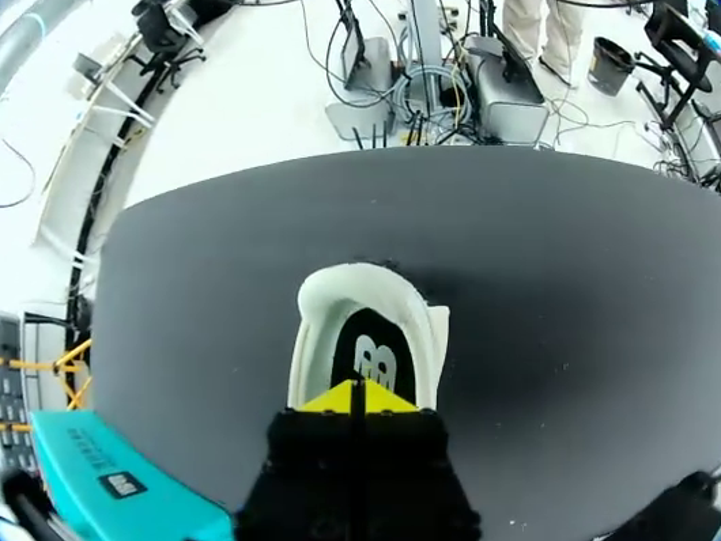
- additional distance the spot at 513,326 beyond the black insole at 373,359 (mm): 33
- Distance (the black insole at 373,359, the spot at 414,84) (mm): 1038
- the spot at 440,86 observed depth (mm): 868
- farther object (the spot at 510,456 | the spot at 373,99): spot at 373,99
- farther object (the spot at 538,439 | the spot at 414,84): spot at 414,84
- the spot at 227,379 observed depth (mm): 251
